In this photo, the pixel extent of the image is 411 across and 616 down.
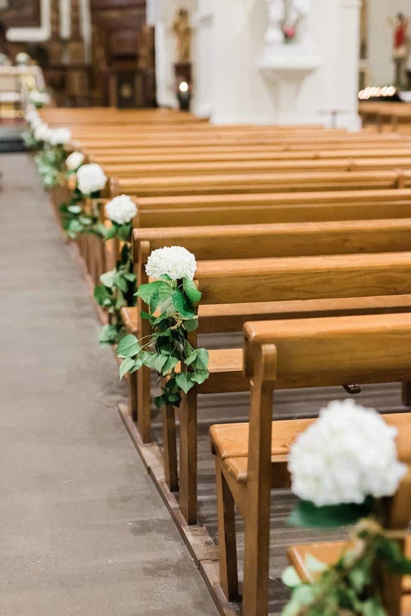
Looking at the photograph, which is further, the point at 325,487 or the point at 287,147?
the point at 287,147

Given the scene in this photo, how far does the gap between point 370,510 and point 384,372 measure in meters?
0.56

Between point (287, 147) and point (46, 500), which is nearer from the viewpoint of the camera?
point (46, 500)

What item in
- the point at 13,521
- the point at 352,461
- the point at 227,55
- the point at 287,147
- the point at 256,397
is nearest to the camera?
the point at 352,461

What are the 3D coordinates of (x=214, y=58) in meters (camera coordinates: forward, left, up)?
(9.04, -0.09, 2.54)

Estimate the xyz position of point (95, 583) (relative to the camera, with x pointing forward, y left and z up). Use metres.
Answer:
(2.27, 0.28, -0.70)

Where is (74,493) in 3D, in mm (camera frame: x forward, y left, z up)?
(2803, 412, -586)

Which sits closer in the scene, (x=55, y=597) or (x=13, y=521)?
(x=55, y=597)

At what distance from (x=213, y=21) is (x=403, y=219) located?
6108 millimetres

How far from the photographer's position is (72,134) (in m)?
7.51

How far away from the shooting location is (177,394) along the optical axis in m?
2.52

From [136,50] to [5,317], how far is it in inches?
557

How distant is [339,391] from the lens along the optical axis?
3.72 meters

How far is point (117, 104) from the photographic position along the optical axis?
56.1 ft

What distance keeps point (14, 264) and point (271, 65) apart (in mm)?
3480

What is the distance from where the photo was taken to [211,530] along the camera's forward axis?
2.54 meters

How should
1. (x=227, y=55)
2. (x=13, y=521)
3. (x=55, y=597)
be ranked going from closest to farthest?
(x=55, y=597), (x=13, y=521), (x=227, y=55)

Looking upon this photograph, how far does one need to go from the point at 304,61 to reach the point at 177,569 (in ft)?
22.8

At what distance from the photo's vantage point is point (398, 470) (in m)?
1.14

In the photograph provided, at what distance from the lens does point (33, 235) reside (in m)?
7.71

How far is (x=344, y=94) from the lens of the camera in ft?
29.5

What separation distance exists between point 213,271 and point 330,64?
6.96m

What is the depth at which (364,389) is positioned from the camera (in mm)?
3719
